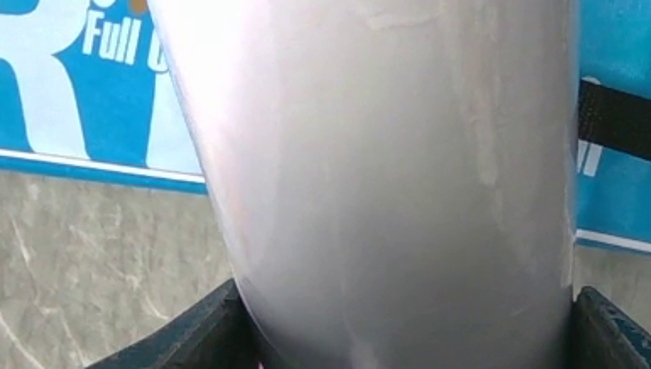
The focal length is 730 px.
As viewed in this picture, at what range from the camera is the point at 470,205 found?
0.10 metres

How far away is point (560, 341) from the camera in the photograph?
124 mm

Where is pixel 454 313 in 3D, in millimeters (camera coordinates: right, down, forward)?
(19, 19, 106)

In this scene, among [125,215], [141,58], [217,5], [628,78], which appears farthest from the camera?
[125,215]

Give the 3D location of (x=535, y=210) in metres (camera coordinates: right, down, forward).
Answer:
(0.031, 0.004, 0.104)

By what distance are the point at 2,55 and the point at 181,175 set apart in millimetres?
108

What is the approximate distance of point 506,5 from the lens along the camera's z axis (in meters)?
0.09

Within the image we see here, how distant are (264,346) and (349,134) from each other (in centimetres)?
5.0

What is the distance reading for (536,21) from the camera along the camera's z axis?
0.300 feet

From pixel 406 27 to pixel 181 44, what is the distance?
0.100 feet

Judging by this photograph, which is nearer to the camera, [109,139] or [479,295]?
[479,295]

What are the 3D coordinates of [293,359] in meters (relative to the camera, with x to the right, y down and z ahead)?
(-0.005, 0.029, 0.120)

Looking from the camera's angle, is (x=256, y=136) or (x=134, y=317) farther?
(x=134, y=317)

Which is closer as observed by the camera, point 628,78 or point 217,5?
point 217,5

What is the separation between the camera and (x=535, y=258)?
108 millimetres

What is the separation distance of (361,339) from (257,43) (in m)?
0.05

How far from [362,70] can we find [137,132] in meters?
0.25

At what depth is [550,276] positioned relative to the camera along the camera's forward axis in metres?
0.11

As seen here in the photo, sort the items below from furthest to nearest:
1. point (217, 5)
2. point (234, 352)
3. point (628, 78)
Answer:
point (628, 78) → point (234, 352) → point (217, 5)

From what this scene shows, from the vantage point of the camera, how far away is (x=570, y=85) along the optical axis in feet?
0.34

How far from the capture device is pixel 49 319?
1.214 feet

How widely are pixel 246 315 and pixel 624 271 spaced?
0.564 ft

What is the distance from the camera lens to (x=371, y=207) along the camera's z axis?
9.8cm
